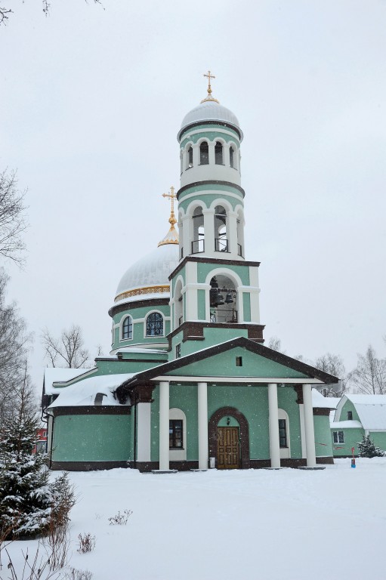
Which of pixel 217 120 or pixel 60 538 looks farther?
pixel 217 120

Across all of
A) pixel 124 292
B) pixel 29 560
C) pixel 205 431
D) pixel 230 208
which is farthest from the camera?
pixel 124 292

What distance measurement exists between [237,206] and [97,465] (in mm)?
13278

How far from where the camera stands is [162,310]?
30719 mm

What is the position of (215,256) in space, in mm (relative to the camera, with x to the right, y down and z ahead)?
(1037, -1539, 25141)

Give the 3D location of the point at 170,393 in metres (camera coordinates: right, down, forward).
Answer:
(-0.93, 4.22, 22.48)

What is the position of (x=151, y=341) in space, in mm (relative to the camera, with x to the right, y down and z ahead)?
(-2298, 2862, 30375)

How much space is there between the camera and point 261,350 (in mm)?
22828

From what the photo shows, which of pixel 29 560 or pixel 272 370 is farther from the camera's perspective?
pixel 272 370

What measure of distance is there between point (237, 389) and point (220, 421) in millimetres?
1541

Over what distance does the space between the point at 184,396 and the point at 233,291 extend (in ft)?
18.3

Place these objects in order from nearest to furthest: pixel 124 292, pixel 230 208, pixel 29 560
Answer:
pixel 29 560, pixel 230 208, pixel 124 292

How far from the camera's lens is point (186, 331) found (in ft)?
77.7

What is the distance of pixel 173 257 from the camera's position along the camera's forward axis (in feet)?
109

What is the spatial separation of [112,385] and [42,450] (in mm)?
15391

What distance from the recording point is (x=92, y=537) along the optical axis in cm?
791

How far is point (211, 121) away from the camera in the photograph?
26.7 meters

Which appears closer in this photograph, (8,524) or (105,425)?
(8,524)

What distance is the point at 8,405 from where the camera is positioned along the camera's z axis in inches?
1470

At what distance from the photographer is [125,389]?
2367 centimetres

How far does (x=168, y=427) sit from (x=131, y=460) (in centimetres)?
318

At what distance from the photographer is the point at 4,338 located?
34.1m

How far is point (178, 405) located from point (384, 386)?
44.1m
